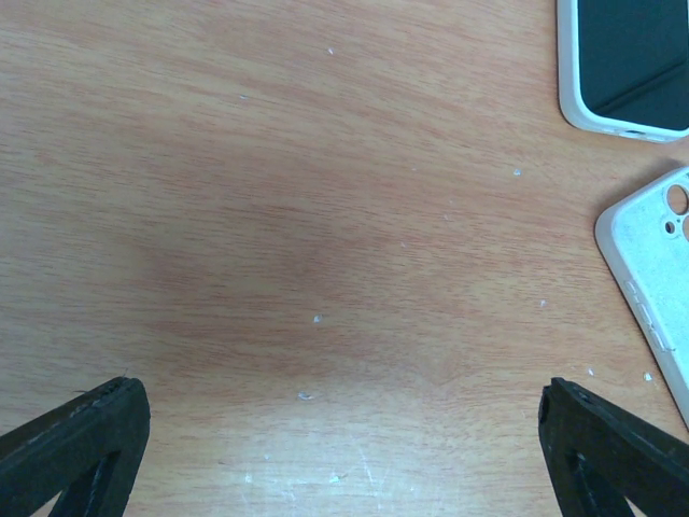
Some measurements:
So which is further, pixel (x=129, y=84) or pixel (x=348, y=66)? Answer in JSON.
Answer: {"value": "pixel (x=348, y=66)"}
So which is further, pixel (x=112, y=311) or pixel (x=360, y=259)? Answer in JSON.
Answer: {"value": "pixel (x=360, y=259)"}
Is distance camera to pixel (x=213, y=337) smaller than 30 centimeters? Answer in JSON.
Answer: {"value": true}
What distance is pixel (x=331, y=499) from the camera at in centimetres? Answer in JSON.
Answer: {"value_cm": 15.8}
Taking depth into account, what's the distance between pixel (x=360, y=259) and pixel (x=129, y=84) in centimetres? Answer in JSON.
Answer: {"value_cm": 10.8}
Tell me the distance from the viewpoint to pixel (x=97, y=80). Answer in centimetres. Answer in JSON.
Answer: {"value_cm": 15.1}
